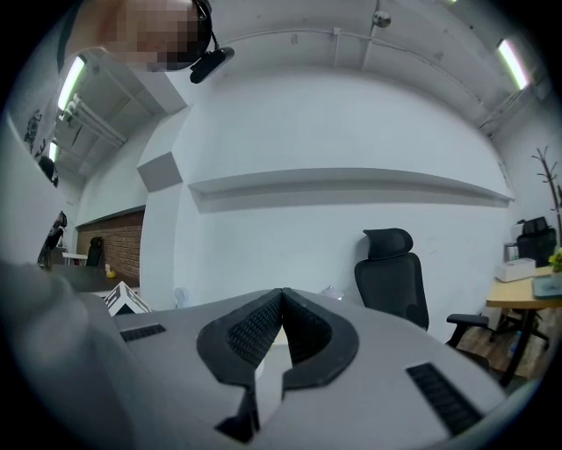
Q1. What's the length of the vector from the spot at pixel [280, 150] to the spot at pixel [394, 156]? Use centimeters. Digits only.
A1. 72.1

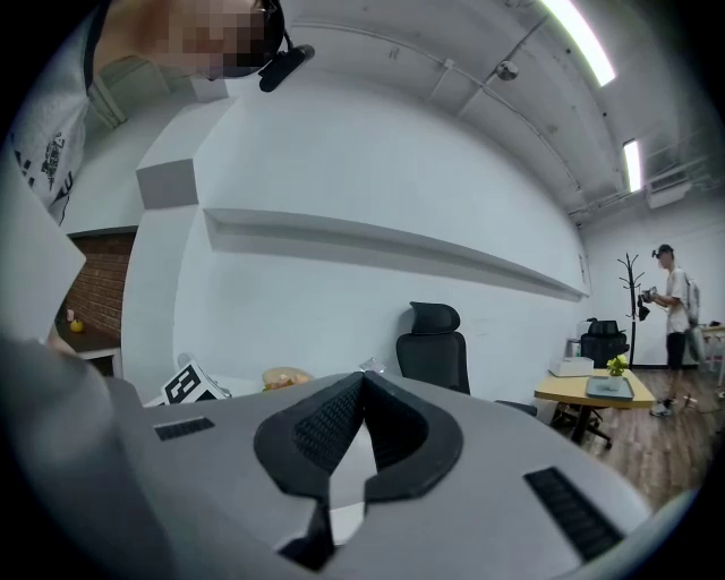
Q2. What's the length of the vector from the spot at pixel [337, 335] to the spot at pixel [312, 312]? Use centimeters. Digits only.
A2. 16.5

